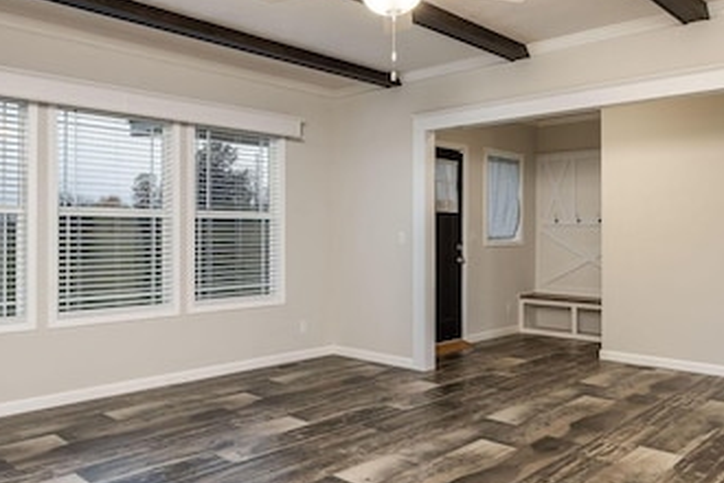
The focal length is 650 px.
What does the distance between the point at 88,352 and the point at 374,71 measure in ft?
10.7

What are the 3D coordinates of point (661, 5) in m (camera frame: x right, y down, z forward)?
(1.71, -1.36, 3.76)

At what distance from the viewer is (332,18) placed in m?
4.24

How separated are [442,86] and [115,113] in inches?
106

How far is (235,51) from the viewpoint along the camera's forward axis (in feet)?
16.5

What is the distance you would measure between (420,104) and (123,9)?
271 centimetres

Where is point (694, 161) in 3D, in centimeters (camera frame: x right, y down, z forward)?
(293, -72, 585)

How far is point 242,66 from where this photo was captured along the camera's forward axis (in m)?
5.48

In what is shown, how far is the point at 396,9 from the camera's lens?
9.43 feet

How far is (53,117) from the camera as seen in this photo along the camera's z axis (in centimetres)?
450

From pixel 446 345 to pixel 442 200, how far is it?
154 centimetres

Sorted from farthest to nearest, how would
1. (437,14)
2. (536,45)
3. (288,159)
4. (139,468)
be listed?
(288,159) → (536,45) → (437,14) → (139,468)

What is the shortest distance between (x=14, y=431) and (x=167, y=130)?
2.49m

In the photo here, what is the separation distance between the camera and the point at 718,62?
412 centimetres

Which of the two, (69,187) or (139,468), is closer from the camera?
(139,468)

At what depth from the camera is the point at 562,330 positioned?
25.3 feet

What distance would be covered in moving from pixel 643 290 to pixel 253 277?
11.9 feet

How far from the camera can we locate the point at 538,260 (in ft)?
27.1

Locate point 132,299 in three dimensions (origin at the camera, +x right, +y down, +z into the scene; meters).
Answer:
(-1.80, 0.45, 5.03)

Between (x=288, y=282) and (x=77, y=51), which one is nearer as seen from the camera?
(x=77, y=51)

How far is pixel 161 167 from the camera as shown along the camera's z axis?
17.1 ft

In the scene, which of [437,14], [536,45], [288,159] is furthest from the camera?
[288,159]
